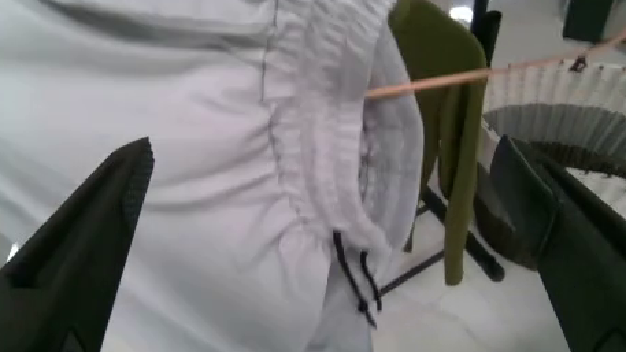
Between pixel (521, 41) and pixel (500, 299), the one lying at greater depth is pixel (521, 41).
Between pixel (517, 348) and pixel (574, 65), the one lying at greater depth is pixel (517, 348).
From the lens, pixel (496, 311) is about 122 cm away.
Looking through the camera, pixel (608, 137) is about 116 cm away.
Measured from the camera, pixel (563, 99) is 113 cm away.
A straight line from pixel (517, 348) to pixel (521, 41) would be 114 cm long.
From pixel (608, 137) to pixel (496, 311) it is 53 cm.
